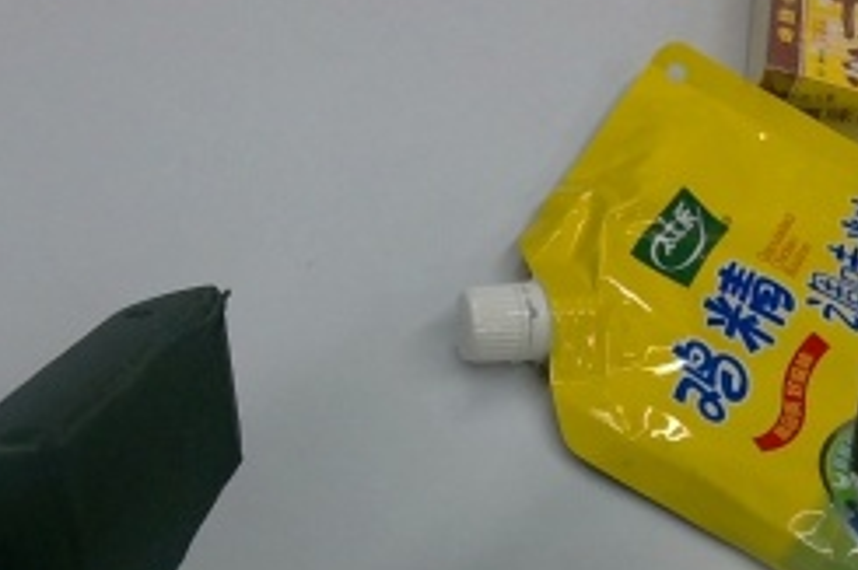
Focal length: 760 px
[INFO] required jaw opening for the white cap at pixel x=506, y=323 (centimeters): 2.3
